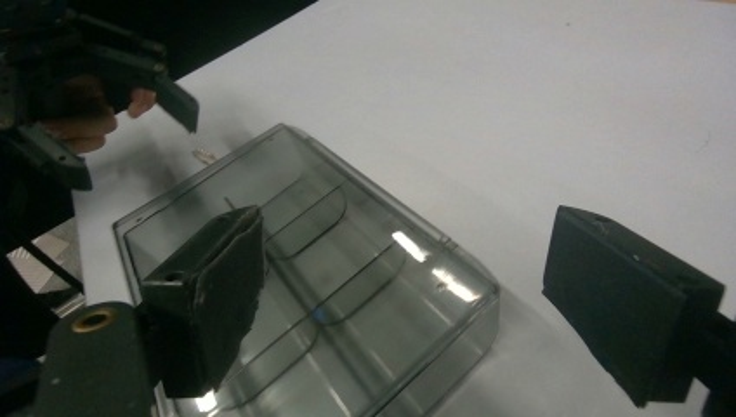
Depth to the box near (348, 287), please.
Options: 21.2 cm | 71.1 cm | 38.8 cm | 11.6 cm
21.2 cm
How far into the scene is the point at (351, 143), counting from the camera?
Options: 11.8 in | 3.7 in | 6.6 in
11.8 in
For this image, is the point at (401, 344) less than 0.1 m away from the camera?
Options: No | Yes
No
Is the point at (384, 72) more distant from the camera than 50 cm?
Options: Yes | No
No
